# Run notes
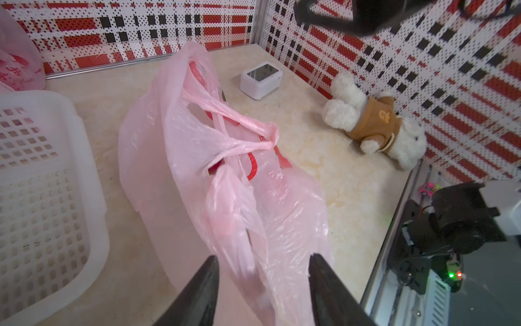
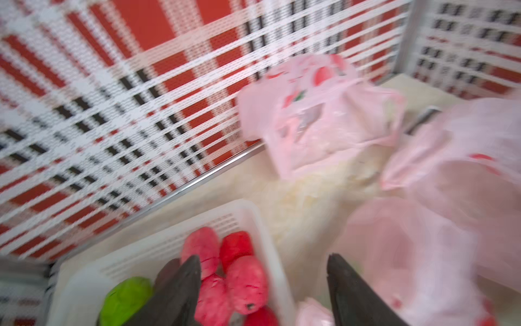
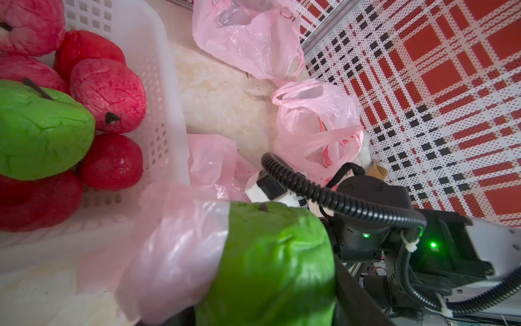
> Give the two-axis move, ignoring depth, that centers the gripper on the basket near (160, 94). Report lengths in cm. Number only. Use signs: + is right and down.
(-11.8, -5.8)
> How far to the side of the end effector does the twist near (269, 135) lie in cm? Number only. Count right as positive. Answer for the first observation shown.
0.9
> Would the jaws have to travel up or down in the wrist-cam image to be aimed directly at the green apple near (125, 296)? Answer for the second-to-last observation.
down
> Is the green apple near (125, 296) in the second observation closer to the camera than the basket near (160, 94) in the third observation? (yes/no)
no
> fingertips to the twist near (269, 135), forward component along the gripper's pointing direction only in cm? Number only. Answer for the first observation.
15.4
